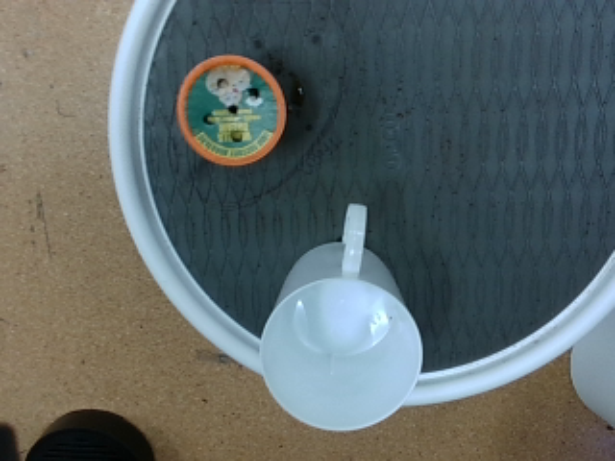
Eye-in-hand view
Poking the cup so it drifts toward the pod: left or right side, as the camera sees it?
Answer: Right
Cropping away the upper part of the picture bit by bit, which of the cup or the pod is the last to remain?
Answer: The cup
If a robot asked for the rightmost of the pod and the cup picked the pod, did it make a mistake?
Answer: Yes
